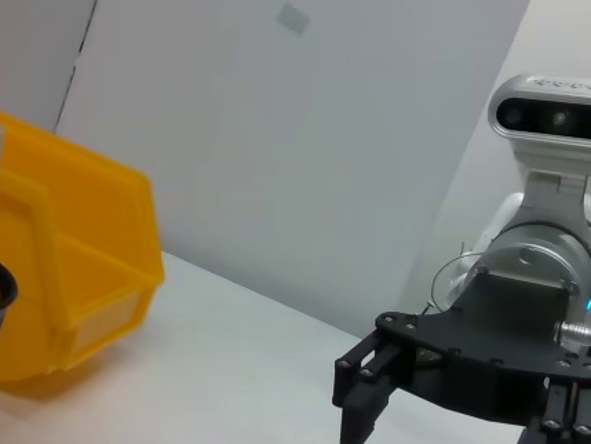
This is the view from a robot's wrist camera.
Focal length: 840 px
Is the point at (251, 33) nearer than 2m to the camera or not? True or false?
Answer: true
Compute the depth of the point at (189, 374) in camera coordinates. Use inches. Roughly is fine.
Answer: 23in from the camera.
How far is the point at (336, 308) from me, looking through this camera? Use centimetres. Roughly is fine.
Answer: I'd estimate 86cm.
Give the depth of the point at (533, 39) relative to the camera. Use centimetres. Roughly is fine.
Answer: It's about 233cm away.
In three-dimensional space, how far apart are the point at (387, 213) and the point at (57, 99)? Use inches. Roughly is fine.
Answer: Roughly 14in.
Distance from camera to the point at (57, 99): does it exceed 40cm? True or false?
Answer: true
